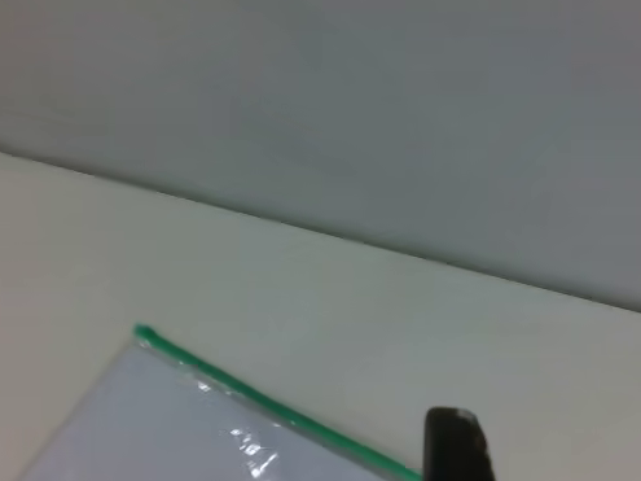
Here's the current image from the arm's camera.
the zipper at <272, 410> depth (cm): 69
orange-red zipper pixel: orange-red zipper not visible
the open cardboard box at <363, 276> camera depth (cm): no open cardboard box visible
